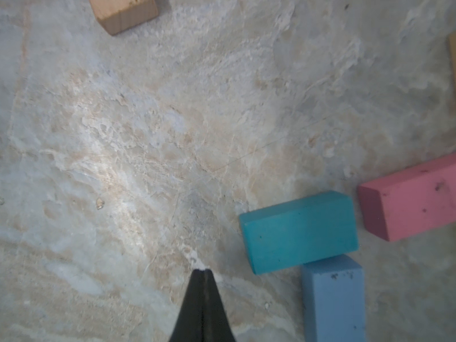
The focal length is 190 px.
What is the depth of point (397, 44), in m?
0.109
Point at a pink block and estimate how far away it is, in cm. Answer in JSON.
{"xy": [397, 216], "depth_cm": 10.5}
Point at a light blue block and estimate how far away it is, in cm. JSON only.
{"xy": [298, 232], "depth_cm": 10.6}
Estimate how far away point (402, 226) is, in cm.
10.6
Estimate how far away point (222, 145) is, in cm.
11.5
